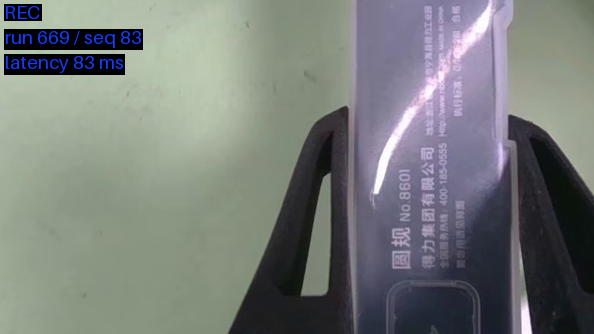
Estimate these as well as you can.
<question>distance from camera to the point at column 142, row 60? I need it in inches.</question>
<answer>8.7 inches</answer>
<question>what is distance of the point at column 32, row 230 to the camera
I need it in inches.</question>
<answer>8.7 inches</answer>
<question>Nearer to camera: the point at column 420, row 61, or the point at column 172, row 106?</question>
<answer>the point at column 420, row 61</answer>
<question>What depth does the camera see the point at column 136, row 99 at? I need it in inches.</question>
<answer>8.7 inches</answer>
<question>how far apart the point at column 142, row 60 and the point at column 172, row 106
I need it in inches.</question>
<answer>0.9 inches</answer>
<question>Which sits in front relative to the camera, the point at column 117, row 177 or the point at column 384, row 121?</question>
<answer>the point at column 384, row 121</answer>
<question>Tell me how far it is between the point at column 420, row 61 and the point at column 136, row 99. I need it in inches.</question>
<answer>4.9 inches</answer>
